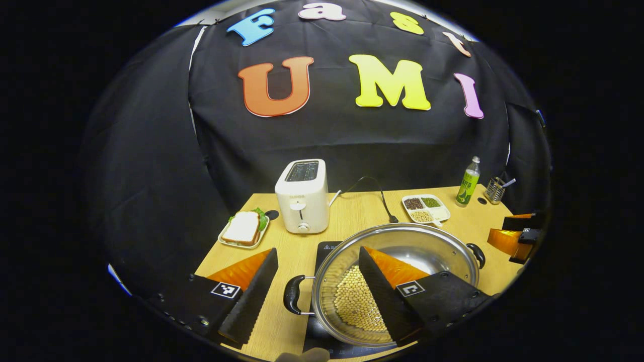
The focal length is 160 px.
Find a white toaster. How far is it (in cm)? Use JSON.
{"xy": [300, 186], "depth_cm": 36.1}
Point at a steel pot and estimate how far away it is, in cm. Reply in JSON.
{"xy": [419, 244], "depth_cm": 24.8}
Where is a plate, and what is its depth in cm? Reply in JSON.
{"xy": [439, 211], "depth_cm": 41.5}
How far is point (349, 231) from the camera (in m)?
0.417
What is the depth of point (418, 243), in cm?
24.8
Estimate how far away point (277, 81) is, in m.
0.493
